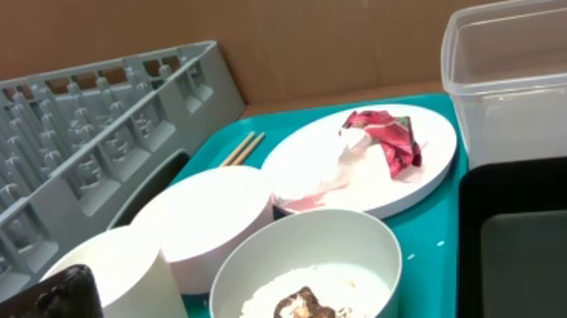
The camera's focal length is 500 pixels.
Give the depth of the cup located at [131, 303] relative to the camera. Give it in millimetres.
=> 297 mm
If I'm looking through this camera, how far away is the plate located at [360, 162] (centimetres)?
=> 44.1 cm
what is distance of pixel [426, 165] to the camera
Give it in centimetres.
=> 41.7 cm
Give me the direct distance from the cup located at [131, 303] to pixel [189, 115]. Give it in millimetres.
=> 334 mm
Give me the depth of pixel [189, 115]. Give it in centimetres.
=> 60.3 cm
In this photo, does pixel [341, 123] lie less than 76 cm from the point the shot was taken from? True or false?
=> True
